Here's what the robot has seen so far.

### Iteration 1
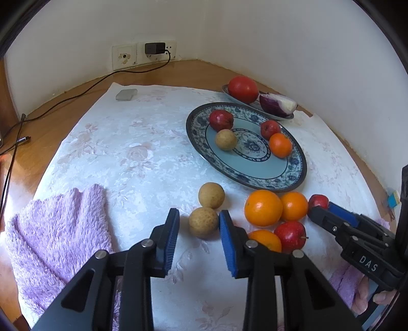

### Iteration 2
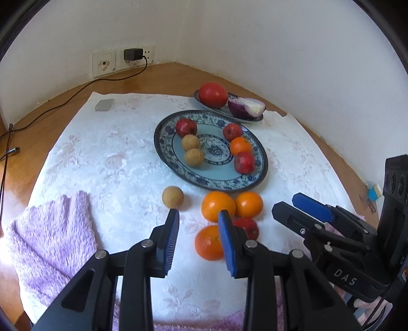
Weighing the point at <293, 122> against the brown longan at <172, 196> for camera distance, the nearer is the brown longan at <172, 196>.
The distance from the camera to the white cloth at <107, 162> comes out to 181 mm.
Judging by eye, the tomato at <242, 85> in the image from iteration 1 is 261 mm from the camera.
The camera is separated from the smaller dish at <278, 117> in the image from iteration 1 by 251 mm.
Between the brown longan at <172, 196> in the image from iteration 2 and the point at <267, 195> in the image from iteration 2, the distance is 137 mm.
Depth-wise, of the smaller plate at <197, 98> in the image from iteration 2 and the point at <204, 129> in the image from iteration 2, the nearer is the point at <204, 129> in the image from iteration 2.
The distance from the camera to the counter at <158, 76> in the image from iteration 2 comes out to 433 mm.
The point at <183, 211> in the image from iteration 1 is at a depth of 133 mm.
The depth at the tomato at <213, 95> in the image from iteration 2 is 295 mm.
